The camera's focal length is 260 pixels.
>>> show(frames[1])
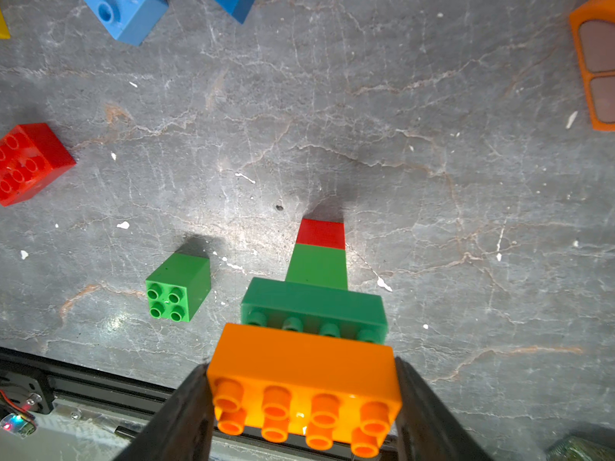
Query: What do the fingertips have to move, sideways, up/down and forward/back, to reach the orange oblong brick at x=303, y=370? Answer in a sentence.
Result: The move that takes the tool tip to the orange oblong brick at x=303, y=370, in its own frame, is 0.1 centimetres to the left, 1.1 centimetres up and 0.6 centimetres back.
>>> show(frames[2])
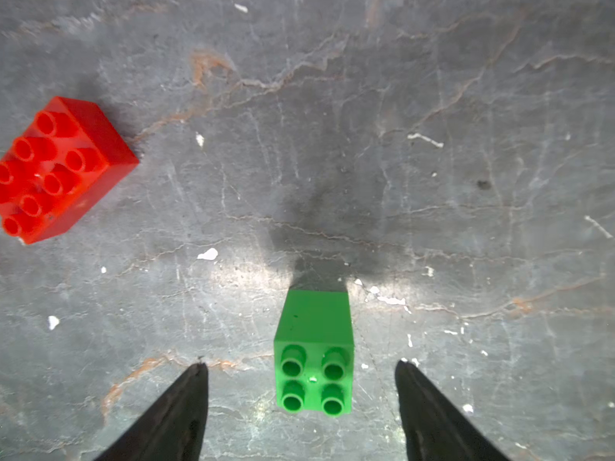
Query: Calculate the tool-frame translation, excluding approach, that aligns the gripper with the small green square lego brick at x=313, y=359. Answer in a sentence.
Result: Lining up the fingers on the small green square lego brick at x=313, y=359 means moving them 0.4 centimetres to the right and 0.0 centimetres up.
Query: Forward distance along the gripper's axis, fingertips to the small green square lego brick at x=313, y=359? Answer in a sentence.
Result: The axial distance from the jaws to the small green square lego brick at x=313, y=359 is 0.7 centimetres.
